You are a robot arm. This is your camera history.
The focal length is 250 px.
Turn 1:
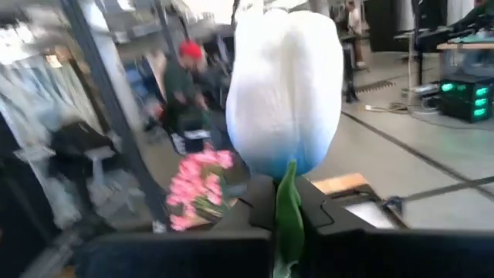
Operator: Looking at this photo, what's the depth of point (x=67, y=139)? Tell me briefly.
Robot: The camera is 2.42 m from point (x=67, y=139).
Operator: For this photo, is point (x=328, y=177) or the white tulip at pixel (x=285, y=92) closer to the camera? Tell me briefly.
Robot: The white tulip at pixel (x=285, y=92) is closer.
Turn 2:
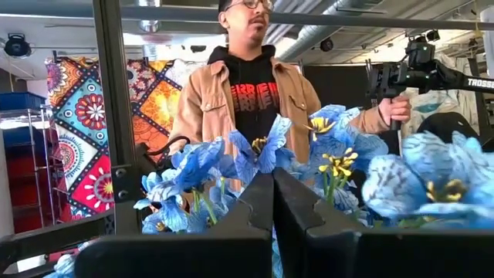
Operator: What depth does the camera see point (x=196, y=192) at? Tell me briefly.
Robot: Somewhere near 0.14 m.
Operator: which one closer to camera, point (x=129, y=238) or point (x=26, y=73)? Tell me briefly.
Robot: Point (x=129, y=238), I think.
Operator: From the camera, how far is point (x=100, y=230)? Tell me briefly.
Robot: Approximately 0.42 m.
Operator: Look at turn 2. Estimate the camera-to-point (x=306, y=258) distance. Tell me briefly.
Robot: Somewhere near 0.06 m.
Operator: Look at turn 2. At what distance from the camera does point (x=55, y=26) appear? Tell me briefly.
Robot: Roughly 3.03 m.
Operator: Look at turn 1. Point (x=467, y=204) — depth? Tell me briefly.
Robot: Roughly 1.76 m.
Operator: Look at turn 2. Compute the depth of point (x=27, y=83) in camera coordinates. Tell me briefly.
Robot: Close to 3.25 m.
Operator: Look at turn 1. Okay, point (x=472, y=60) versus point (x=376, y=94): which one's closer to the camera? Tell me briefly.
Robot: Pretty sure it's point (x=472, y=60).
